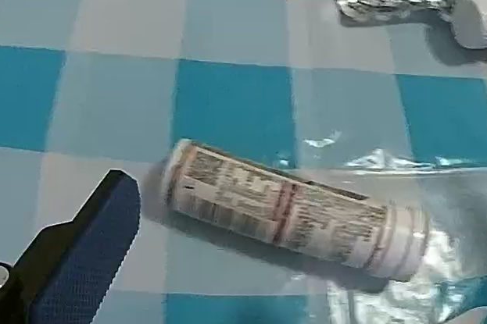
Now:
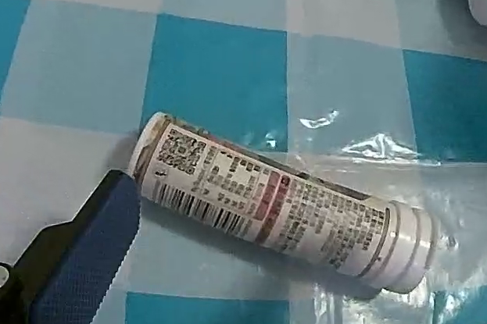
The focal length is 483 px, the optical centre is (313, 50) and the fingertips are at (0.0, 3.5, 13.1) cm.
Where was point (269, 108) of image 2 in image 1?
[280, 133]
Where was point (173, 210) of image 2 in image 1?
[200, 218]
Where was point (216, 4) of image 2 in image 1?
[227, 47]
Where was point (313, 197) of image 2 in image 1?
[319, 199]
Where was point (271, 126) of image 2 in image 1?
[282, 147]
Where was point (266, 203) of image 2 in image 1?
[279, 206]
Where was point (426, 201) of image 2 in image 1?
[425, 203]
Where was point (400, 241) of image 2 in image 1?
[397, 233]
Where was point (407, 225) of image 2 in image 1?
[403, 219]
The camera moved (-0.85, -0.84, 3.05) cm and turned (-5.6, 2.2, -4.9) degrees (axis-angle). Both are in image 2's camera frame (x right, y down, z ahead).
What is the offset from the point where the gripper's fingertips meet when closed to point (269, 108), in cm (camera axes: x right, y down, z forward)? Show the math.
Same point in image 1: (280, 133)
Lens distortion: small
Without the rotation = (280, 133) rotated by (5.6, -2.2, 4.9) degrees = (257, 81)
Parallax in y = 81 - 108 = -27 px
Pixels from centre = 81 - 50 = 31 px
Depth = (focal length * move down - pixels from centre * move ahead) / parallax = (483 * (-0.84) - 31 * 3.05) / (-27) = (-405.72 - 94.55) / (-27) = -500.27 / (-27) = 18.5 cm
Right of the camera = (x - centre x) * depth / focal length = (269 - 313) * 18.5 / 483 = -1.7 cm
Down from the camera = (y - centre y) * depth / focal length = (108 - 50) * 18.5 / 483 = 2.2 cm
From the fingertips = (right, down, depth) - fingertips = (-1.7, 2.2, 18.5) - (0.0, 3.5, 13.1) = (-1.7, -1.3, 5.4) cm
Between the fingers? no
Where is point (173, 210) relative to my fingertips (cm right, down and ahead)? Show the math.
Same point in image 1: (200, 218)
Lens distortion: significant, but it mostly cancels in the depth
Without the rotation = (200, 218) rotated by (5.6, -2.2, 4.9) degrees = (172, 157)
Parallax in y = 157 - 210 = -53 px
Pixels from centre = 157 - 50 = 107 px
Depth = (focal length * move down - pixels from centre * move ahead) / parallax = (483 * (-0.84) - 107 * 3.05) / (-53) = (-405.72 - 326.35) / (-53) = -732.07 / (-53) = 13.8 cm
Right of the camera ≈ -4.3 cm
Down from the camera ≈ 4.9 cm
From the fingertips = (right, down, depth) - fingertips = (-4.3, 4.9, 13.8) - (0.0, 3.5, 13.1) = (-4.3, 1.4, 0.7) cm
Between the fingers? maybe
